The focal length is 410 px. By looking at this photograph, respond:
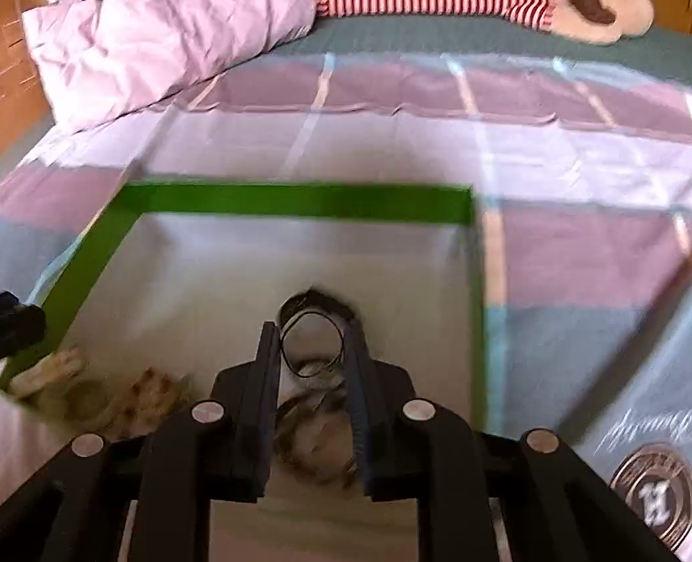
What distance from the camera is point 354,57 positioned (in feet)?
1.961

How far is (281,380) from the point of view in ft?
0.855

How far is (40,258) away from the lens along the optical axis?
1.163 feet

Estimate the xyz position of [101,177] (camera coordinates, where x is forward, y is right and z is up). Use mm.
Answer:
(443, -313, 126)

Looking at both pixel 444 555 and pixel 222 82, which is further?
pixel 222 82

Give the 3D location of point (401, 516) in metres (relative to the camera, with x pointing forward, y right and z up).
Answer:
(0.197, 0.032, -0.131)

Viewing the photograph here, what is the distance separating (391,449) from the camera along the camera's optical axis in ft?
0.252

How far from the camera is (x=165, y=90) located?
0.561m

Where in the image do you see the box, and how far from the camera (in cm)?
[301, 197], 28.2 cm

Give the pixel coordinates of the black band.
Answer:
[314, 316]

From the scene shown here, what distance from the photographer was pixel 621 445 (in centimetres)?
20.0

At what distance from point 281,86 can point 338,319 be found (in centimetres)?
42.9

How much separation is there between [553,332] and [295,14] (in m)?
0.698

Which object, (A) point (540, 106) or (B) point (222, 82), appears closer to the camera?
(A) point (540, 106)

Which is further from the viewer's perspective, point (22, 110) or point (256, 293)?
point (22, 110)

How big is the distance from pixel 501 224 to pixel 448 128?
0.541 ft

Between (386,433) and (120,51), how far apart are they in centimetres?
70.1

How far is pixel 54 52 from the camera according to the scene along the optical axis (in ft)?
1.593

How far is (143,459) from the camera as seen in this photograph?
0.070m
